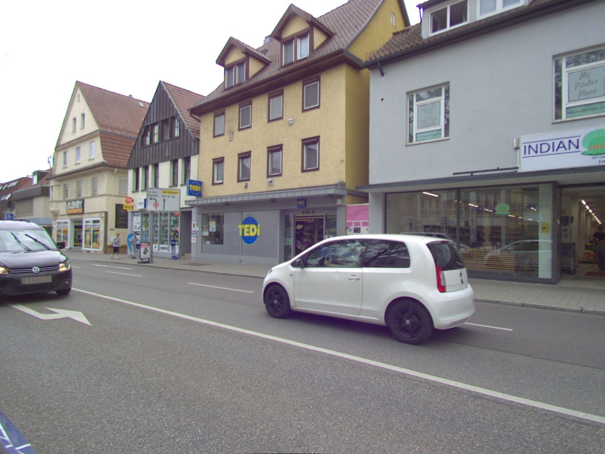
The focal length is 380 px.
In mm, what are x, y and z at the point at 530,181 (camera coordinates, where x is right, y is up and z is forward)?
(6911, 1342, 11671)

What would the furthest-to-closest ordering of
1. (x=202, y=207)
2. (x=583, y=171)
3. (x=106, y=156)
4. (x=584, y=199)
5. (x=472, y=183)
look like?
(x=106, y=156), (x=202, y=207), (x=584, y=199), (x=472, y=183), (x=583, y=171)

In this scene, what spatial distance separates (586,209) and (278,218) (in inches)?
700

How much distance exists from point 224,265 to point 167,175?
874 cm

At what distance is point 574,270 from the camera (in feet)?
48.1

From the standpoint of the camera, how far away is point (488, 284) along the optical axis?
4497mm

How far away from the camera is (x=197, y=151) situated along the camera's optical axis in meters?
22.4

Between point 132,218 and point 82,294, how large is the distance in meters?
20.1

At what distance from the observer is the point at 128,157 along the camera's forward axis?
32.1 metres

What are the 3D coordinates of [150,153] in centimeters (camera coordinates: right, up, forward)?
(-1052, 494, 2575)

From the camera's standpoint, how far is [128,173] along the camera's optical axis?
3179cm

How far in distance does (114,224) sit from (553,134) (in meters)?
30.4

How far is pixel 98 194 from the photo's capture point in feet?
103

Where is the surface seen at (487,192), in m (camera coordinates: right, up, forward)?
(7.56, 1.37, 15.70)

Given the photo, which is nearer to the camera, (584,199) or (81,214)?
(584,199)

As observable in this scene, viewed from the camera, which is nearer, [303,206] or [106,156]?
[303,206]

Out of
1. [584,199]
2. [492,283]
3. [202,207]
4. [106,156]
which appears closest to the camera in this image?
[492,283]

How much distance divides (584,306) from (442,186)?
6.03 m

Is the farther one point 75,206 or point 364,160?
point 75,206

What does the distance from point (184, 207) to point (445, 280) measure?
20512 mm

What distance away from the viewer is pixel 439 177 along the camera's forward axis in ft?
43.3

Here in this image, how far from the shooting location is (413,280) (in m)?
4.97

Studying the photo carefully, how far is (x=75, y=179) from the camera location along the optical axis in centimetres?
3454
